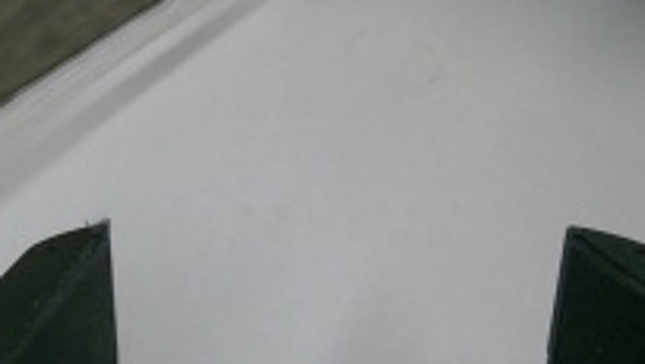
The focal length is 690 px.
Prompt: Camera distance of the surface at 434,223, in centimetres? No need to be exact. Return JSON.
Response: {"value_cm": 22}

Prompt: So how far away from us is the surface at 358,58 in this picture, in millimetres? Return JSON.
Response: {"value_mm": 286}

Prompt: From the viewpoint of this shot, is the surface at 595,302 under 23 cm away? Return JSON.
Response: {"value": true}

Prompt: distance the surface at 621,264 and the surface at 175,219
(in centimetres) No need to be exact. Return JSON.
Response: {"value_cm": 14}

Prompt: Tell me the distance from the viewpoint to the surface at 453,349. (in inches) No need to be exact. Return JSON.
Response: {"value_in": 7}

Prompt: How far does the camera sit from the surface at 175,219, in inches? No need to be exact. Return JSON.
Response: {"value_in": 8}

